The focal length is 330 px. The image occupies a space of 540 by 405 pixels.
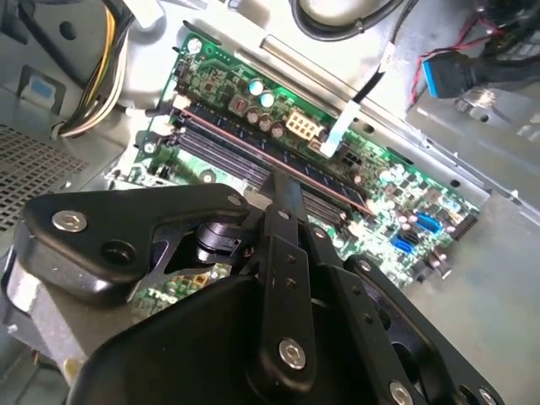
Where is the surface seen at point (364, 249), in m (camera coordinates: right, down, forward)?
(0.076, 0.038, 0.268)

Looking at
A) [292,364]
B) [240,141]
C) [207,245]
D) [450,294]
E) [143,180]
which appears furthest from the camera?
[450,294]

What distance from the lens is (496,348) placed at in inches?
8.04

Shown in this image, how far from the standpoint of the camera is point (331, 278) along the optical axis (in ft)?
0.309

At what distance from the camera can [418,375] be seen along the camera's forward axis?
89 millimetres

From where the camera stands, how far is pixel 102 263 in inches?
2.52

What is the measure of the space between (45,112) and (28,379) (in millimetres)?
177

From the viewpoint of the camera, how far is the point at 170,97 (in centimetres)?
19.6

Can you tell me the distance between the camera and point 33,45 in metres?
0.203

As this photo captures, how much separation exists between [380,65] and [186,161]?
0.138 meters

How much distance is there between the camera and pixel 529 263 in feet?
0.686

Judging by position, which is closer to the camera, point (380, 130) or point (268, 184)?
point (268, 184)

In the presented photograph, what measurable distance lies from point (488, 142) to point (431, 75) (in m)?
0.055

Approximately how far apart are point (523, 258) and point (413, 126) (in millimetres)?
111

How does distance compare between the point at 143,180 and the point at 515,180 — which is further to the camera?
the point at 143,180

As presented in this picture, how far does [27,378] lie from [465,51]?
330mm

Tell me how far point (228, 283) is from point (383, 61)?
0.173m

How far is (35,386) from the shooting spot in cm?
21.9

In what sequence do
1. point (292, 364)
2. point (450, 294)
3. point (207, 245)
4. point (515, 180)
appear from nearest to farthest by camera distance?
point (292, 364)
point (207, 245)
point (515, 180)
point (450, 294)

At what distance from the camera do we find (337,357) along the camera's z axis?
74mm

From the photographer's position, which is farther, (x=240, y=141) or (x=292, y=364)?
(x=240, y=141)

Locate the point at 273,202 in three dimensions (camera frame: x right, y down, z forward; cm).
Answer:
(0.2, 0.0, 13.5)

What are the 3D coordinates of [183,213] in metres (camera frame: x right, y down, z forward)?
(-0.024, 0.003, 0.092)
